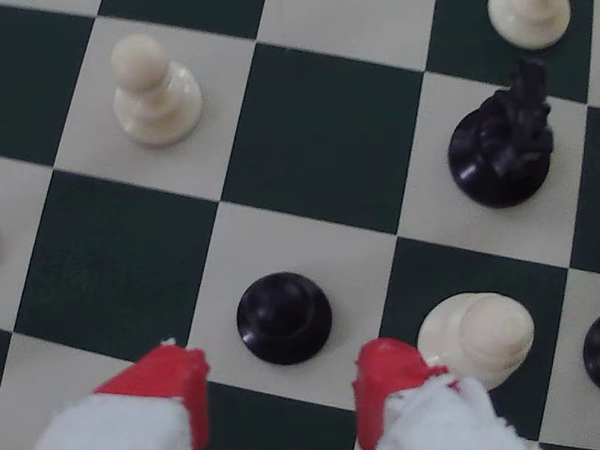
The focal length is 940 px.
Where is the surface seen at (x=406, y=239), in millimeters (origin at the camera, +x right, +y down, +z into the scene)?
(22, 3, 190)

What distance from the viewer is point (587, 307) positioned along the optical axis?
186 mm

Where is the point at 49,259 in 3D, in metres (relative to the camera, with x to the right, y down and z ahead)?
(-0.052, 0.008, 0.190)

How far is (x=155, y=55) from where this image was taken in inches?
6.70

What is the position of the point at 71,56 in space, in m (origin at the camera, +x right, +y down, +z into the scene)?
(-0.050, -0.037, 0.200)

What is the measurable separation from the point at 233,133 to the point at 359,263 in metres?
0.038

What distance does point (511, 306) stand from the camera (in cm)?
14.9

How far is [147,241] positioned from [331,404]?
50 mm

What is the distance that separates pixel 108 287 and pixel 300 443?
0.164ft

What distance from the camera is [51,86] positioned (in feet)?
0.652

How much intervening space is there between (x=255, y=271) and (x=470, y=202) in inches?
1.83

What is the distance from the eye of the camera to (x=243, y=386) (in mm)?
185

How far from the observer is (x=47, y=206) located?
0.633ft

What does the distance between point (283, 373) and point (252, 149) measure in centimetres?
4.7

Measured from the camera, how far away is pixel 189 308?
7.40 inches

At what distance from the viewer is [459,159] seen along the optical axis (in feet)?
0.619

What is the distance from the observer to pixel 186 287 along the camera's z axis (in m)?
0.189
